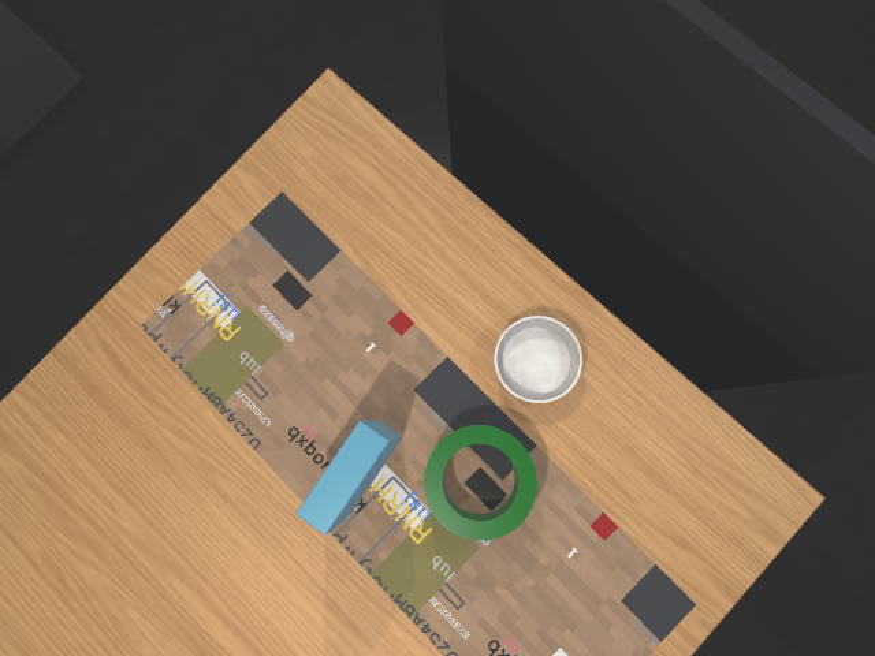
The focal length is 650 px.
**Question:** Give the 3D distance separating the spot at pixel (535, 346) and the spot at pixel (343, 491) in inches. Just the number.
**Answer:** 10

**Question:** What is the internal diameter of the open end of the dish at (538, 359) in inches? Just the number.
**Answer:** 3

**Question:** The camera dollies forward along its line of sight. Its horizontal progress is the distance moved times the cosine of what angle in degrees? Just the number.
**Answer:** 82

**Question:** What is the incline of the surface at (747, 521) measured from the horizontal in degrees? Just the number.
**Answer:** 0

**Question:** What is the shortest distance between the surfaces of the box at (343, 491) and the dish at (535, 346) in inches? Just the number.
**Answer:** 5

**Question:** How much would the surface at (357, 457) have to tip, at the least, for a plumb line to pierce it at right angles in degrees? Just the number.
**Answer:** 0

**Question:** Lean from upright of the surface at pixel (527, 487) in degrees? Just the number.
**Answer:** 90

